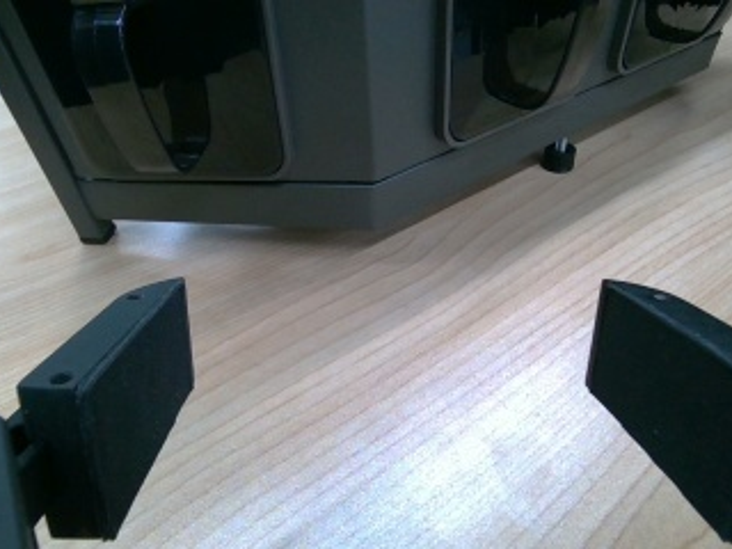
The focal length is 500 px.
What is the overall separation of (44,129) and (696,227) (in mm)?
243

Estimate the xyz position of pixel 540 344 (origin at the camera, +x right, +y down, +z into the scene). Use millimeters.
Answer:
(54, 22, 157)

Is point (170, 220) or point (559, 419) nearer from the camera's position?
point (559, 419)

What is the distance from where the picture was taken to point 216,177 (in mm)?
165

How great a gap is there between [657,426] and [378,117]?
11.0cm

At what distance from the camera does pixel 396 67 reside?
147 mm

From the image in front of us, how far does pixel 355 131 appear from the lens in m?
0.153

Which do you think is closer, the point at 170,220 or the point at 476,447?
the point at 476,447

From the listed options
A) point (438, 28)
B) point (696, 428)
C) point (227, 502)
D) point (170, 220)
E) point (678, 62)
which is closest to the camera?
point (696, 428)

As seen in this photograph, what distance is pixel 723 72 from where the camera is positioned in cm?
31.2

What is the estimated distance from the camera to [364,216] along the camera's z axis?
0.561ft

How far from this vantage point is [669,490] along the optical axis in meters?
0.122

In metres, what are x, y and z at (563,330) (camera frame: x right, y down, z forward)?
(0.063, 0.018, 0.160)

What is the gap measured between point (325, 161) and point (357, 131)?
0.049 ft

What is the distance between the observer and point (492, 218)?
20.5 centimetres

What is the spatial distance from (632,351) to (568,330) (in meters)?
0.081

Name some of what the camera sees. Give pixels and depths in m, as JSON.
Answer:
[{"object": "dark rack", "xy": [364, 113], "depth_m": 0.149}]

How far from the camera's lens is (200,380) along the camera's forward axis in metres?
0.148
